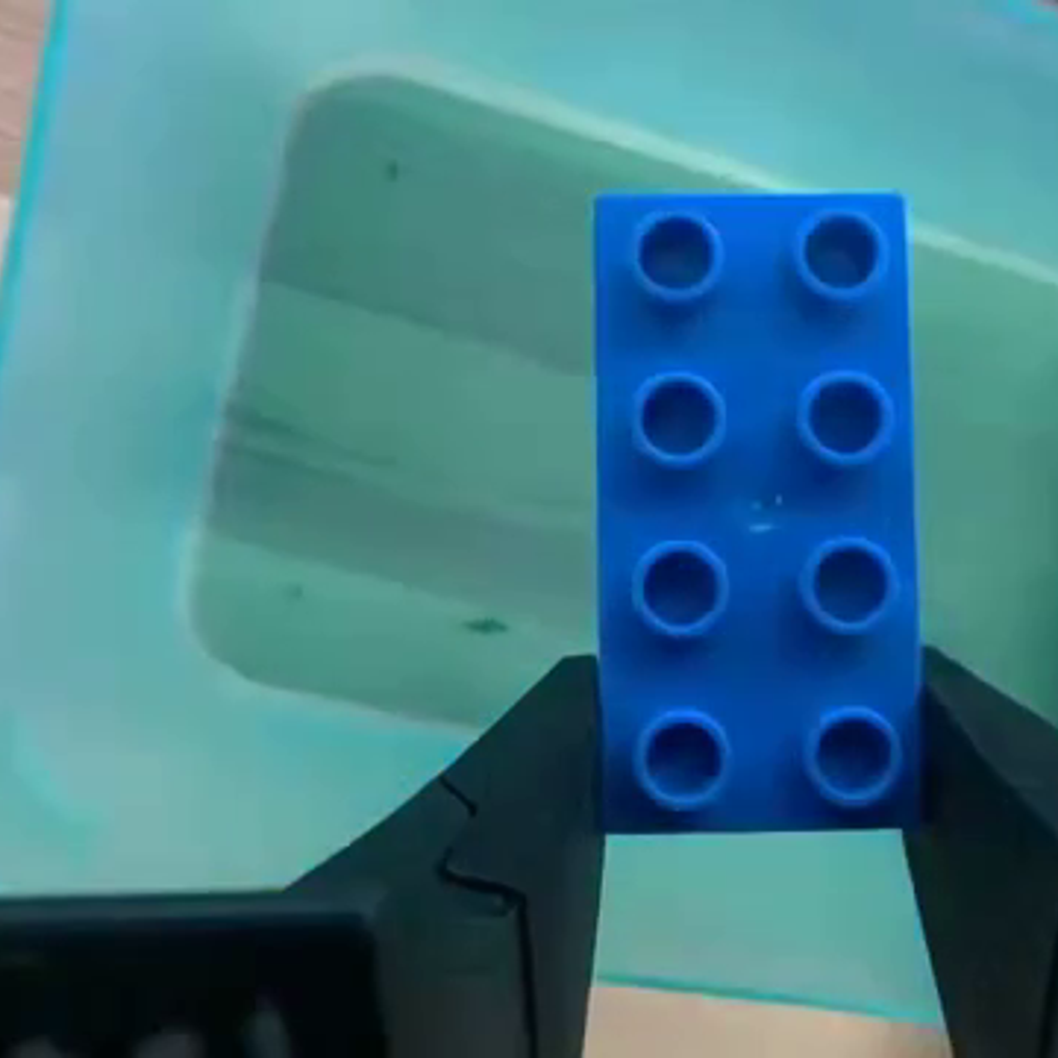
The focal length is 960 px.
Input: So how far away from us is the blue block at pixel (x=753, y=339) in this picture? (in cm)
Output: Around 9.4 cm
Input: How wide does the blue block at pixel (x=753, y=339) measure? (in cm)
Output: Around 3.1 cm
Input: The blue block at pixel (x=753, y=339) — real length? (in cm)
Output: Around 6.2 cm
